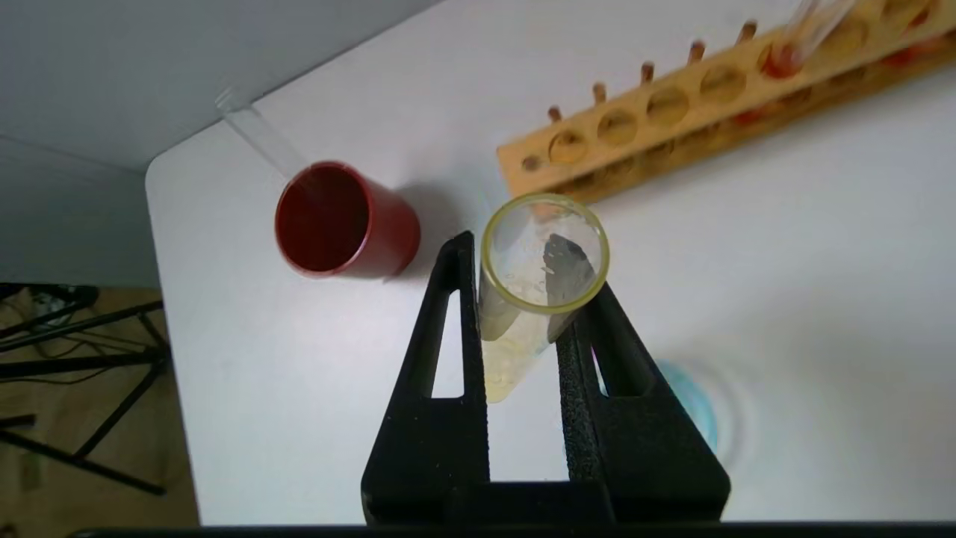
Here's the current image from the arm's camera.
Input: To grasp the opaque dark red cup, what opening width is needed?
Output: The opaque dark red cup has a width of 7.7 cm.
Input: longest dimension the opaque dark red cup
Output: Judging from the image, the opaque dark red cup is about 10.9 cm long.
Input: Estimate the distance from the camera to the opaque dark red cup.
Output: The distance between the lens and the opaque dark red cup is 40.4 cm.
